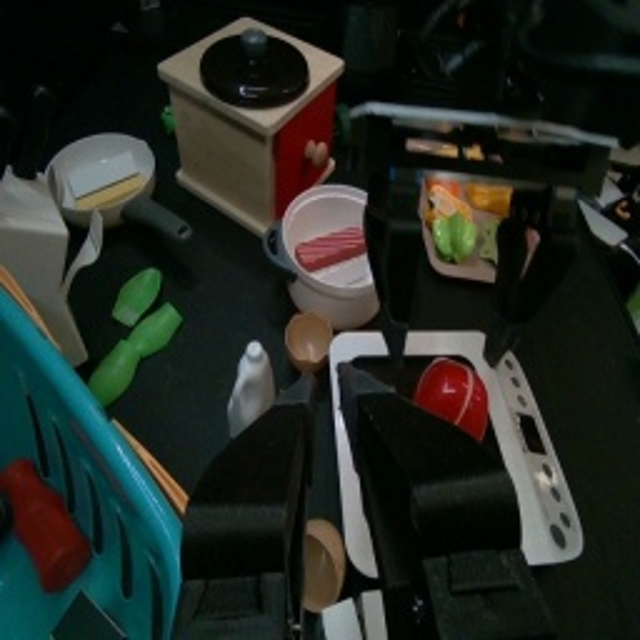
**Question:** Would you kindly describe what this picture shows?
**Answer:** A black gripper reaches over a dark surface scattered with toy kitchen items, including pots, a wooden box, a white tray and a slatted basket.

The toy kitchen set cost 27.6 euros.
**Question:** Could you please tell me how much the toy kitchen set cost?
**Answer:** 27.6 euros

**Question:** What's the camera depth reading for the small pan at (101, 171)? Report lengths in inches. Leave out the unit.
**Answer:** 15.8

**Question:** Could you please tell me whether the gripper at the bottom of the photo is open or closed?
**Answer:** Nearly closed

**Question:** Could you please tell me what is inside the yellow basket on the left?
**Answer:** The basket on the left is teal, not yellow, and a red object can be seen in it.

